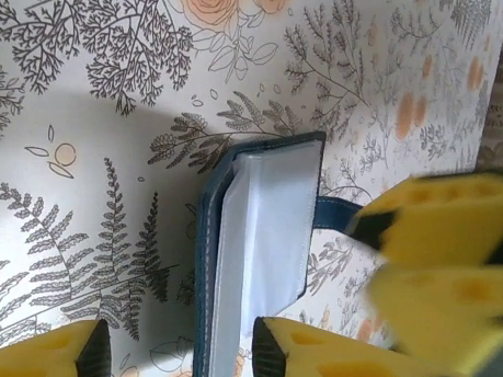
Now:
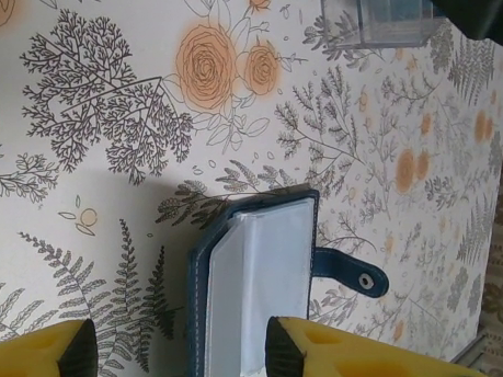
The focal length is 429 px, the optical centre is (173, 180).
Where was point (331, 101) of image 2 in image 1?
[341, 30]
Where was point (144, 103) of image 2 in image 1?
[134, 8]
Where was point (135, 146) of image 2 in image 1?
[123, 64]
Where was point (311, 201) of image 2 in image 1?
[318, 144]
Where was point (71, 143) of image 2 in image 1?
[41, 53]
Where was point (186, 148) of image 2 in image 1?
[185, 72]
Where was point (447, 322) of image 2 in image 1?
hidden
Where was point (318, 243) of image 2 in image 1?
[320, 192]
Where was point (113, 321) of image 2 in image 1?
[97, 283]
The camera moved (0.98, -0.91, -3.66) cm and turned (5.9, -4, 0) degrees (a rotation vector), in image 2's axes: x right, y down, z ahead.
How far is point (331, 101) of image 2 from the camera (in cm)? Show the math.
Match in image 1: (341, 30)
Lens distortion: small
Corrected for the turn = (341, 30) rotated by (-5.9, 4, 0) degrees = (371, 74)
Parallax in x = 371 − 331 = 40 px
Pixels from centre = 371 − 173 = 198 px
Depth = (focal length × move right − pixels from centre × move ahead) / parallax = (429 × 0.98 − 198 × (-3.66)) / 40 = (420.42 − (-724.68)) / 40 = 1145.1 / 40 = 28.6 cm
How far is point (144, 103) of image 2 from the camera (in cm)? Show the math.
Match in image 1: (134, 8)
Lens distortion: small
Corrected for the turn = (134, 8) rotated by (-5.9, 4, 0) degrees = (165, 58)
Parallax in y = 58 − 103 = -45 px
Pixels from centre = 58 − 180 = -122 px
Depth = (focal length × move down − pixels from centre × move ahead) / parallax = (429 × (-0.91) − (-122) × (-3.66)) / (-45) = (-390.39 − 446.52) / (-45) = -836.91 / (-45) = 18.6 cm
